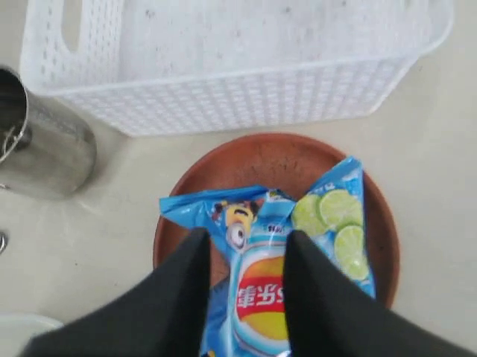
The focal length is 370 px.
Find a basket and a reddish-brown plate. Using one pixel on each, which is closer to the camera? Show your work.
Basket: pixel (156, 67), depth ≈ 29.2 cm
Reddish-brown plate: pixel (285, 161), depth ≈ 25.0 cm
Depths: 25.0 < 29.2
Answer: reddish-brown plate
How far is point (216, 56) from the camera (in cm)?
28.6
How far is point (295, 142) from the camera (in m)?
0.24
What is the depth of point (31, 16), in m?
0.20
